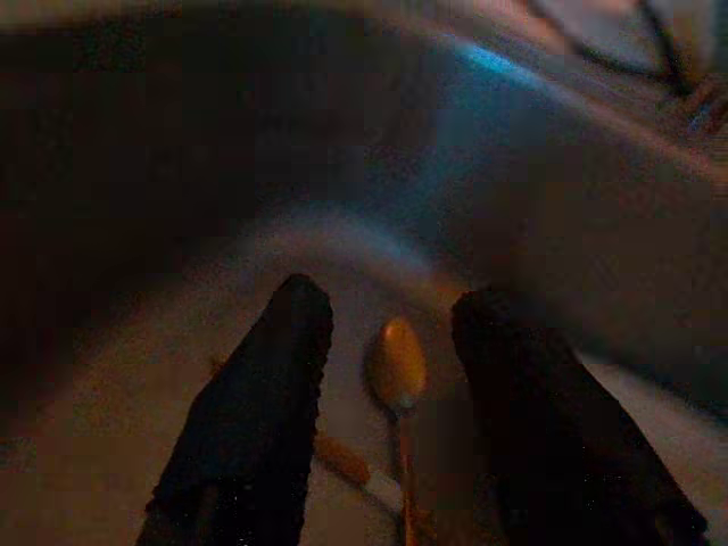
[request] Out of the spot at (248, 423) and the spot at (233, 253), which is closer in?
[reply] The spot at (248, 423)
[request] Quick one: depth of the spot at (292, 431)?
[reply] 2.6 inches
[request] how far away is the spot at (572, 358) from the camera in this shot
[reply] 2.9 inches
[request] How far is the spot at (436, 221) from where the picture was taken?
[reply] 13.0 inches
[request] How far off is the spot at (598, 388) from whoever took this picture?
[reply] 2.7 inches
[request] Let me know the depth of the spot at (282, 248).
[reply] 12.7 inches
